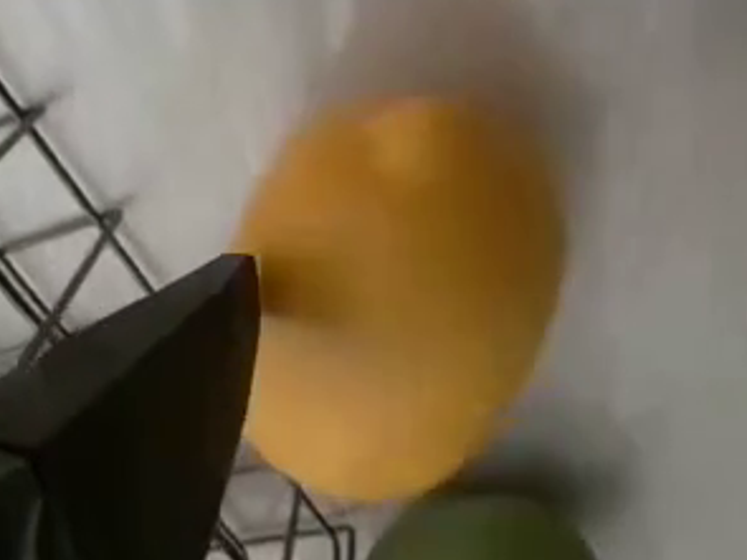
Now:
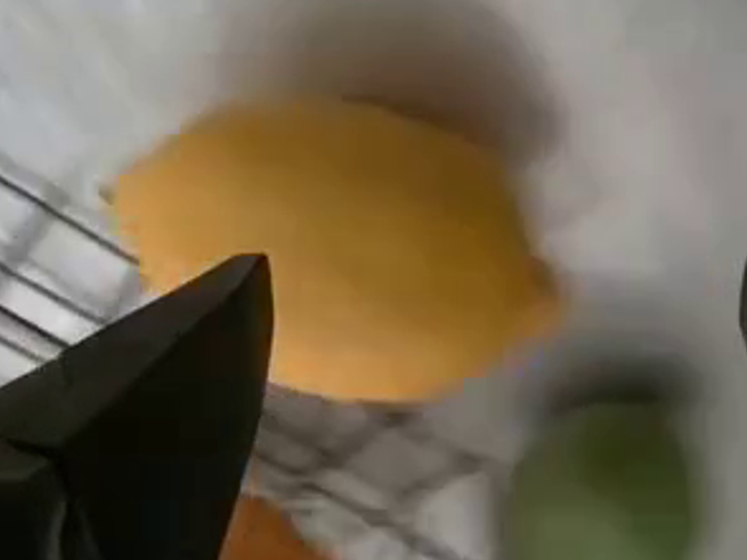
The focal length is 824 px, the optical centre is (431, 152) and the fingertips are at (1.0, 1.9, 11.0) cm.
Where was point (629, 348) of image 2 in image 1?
[560, 451]
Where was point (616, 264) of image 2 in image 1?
[577, 366]
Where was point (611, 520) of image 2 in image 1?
out of view
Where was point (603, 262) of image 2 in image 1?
[566, 362]
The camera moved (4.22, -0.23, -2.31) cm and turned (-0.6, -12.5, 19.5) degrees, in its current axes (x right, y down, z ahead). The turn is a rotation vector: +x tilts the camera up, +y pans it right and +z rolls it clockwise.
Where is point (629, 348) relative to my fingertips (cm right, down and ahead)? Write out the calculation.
Match in image 1: (560, 451)
Lens distortion: small
Without the rotation = (560, 451) rotated by (0.6, 12.5, -19.5) degrees = (850, 367)
Shift in x = 850 − 629 = 221 px
Pixels from centre = 850 − 431 = 419 px
Depth = (focal length × move right − pixels from centre × move ahead) ÷ shift = (824 × 4.22 − 419 × (-2.31)) ÷ 221 = (3477.28 − (-967.89)) ÷ 221 = 4445.17 ÷ 221 = 20.1 cm
Right of the camera = (x − centre x) × depth ÷ focal length = (629 − 431) × 20.1 ÷ 824 = 4.8 cm
Down from the camera = (y − centre y) × depth ÷ focal length = (348 − 152) × 20.1 ÷ 824 = 4.8 cm
Offset = (right, down, depth) − fingertips = (4.8, 4.8, 20.1) − (1.0, 1.9, 11.0) = (3.8, 2.9, 9.1) cm
If I closed now, would that point be between the fingertips? no
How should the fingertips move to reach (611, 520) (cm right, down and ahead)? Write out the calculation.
Match in image 1: out of view, so can't triangulate
Depth ≈ 18.0 cm
Right of the camera = (x − centre x) × depth ÷ focal length = (611 − 431) × 18.0 ÷ 824 = 3.9 cm
Down from the camera = (y − centre y) × depth ÷ focal length = (520 − 152) × 18.0 ÷ 824 = 8.0 cm
Offset = (right, down, depth) − fingertips = (3.9, 8.0, 18.0) − (1.0, 1.9, 11.0) = (2.9, 6.1, 7.0) cm
If I closed now, would that point be between the fingertips? no
